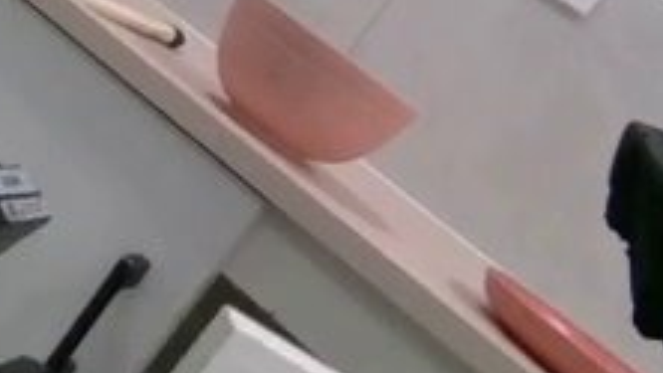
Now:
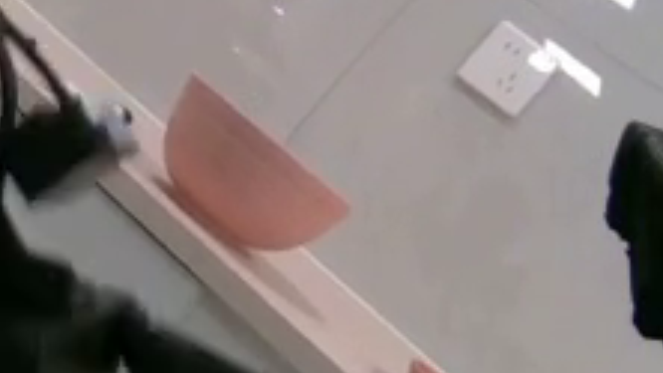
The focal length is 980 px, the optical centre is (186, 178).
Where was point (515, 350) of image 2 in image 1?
[594, 258]
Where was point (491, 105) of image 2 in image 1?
[560, 4]
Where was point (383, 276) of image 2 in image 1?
[453, 189]
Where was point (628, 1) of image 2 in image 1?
out of view
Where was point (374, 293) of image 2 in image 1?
[444, 207]
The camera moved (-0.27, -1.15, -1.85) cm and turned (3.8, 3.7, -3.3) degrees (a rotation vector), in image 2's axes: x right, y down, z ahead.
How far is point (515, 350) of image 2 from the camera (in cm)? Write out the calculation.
Same point in image 1: (594, 258)
Lens distortion: small
With the camera's turn undone = (594, 258) rotated by (-3.8, -3.7, 3.3) degrees = (518, 342)
Disparity in y = 342 - 350 = -8 px, too small to triangulate
Estimated depth ≈ 107.7 cm
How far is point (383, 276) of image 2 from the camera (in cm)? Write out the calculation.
Same point in image 1: (453, 189)
Lens distortion: small
With the camera's turn undone = (453, 189) rotated by (-3.8, -3.7, 3.3) degrees = (384, 267)
Disparity in y = 267 - 276 = -9 px, too small to triangulate
Estimated depth ≈ 113.9 cm
